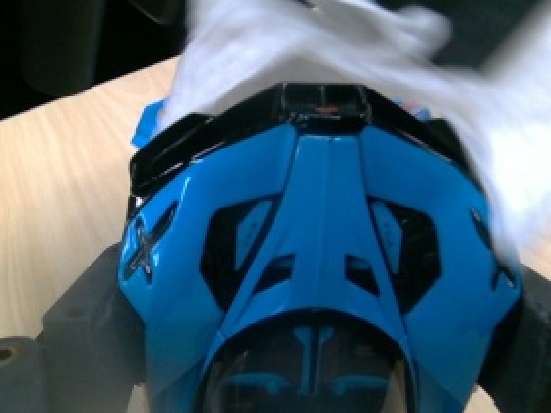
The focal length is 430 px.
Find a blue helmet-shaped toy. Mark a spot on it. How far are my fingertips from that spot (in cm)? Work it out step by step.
Where the fingertips would meet: pixel (292, 268), depth ~ 11.2 cm
Blue helmet-shaped toy: pixel (321, 290), depth ~ 6.4 cm
Ahead = object depth - fingertip depth = 6.4 - 11.2 = -4.8 cm
Right of the fingertips ~ 0.1 cm
Down from the fingertips ~ 0.0 cm
Straight-line distance = sqrt(ahead**2 + right**2 + down**2) = sqrt((-4.8)**2 + 0.1**2 + 0.0**2) = 4.8 cm
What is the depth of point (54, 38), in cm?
13.5
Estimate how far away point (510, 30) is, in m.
0.07
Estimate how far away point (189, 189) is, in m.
0.06
